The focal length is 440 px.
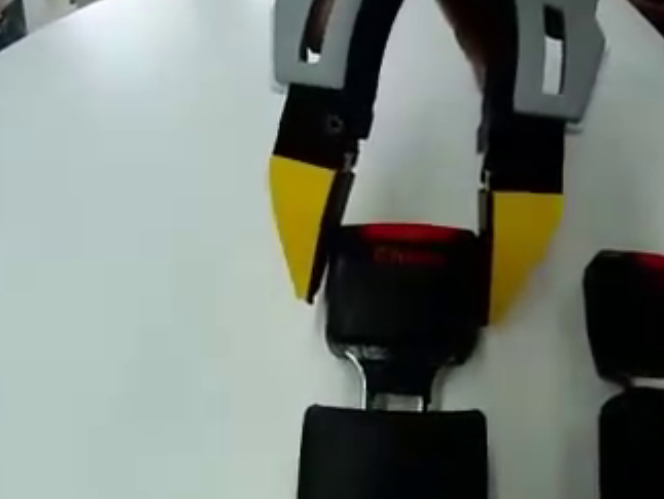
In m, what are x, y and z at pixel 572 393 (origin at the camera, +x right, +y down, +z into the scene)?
(0.081, 0.047, 0.125)

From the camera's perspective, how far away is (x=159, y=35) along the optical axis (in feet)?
1.136

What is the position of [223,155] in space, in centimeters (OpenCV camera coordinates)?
(-5.6, -5.0, 21.7)

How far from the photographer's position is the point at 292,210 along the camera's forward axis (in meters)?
0.135

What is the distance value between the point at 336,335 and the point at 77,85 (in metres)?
0.349

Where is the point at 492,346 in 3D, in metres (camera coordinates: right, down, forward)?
(0.055, 0.032, 0.140)

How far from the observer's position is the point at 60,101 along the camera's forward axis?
30.9 cm

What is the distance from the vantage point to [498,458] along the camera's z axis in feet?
0.382

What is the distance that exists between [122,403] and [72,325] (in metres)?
0.050

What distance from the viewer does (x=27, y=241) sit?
20.8 cm

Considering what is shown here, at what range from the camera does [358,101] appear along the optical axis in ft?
0.422

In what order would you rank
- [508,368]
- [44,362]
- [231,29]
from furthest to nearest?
[231,29]
[44,362]
[508,368]

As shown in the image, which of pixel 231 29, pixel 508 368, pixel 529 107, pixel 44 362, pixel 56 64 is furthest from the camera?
pixel 56 64

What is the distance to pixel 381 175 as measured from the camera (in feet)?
0.635

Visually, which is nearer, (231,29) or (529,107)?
(529,107)

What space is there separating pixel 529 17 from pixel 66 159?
271 mm

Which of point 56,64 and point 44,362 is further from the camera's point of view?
point 56,64

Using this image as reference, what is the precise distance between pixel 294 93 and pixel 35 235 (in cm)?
18.2

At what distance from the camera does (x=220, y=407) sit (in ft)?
0.455

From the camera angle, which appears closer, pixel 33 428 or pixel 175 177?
pixel 33 428

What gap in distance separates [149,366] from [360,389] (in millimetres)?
81

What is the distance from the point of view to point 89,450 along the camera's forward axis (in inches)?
5.26
